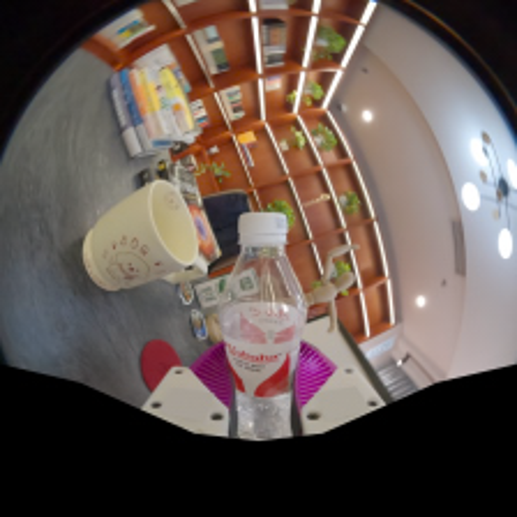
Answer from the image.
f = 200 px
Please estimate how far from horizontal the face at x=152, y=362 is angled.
1 deg
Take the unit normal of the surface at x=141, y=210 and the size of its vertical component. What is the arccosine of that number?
89 deg
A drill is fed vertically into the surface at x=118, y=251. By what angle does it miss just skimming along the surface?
2 deg
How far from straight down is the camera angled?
84 deg
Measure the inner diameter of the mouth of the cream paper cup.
3.3 inches
